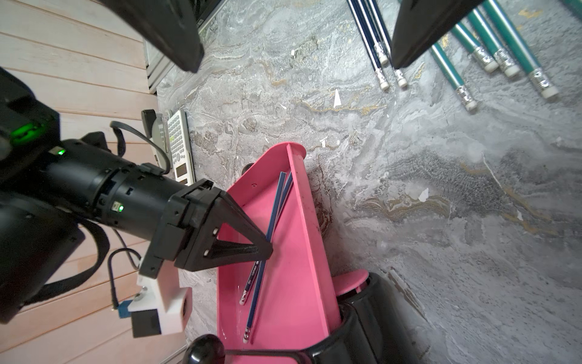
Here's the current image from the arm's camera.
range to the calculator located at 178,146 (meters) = 0.478
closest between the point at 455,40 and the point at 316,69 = point at 455,40
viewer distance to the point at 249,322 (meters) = 0.236
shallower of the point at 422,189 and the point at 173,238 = point at 173,238
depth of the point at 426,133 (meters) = 0.182
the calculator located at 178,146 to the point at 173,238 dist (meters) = 0.386
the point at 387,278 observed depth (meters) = 0.212
